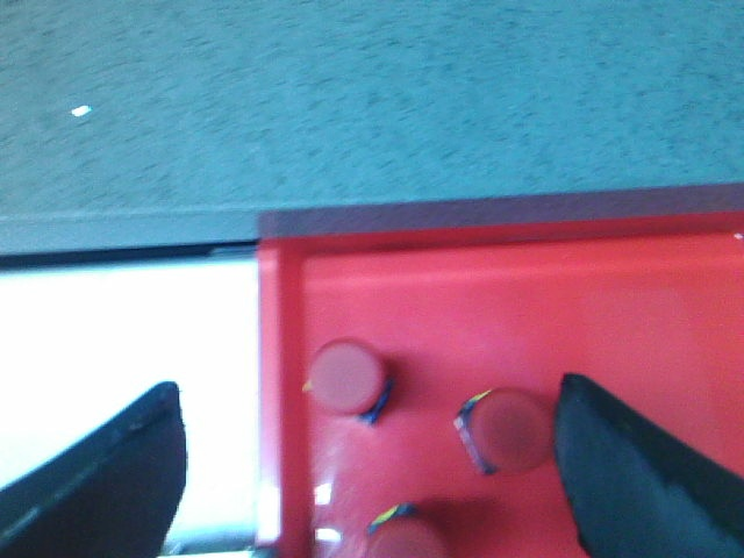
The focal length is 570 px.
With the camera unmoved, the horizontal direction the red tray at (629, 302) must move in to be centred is left.
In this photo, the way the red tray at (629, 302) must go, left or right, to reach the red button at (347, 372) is left.
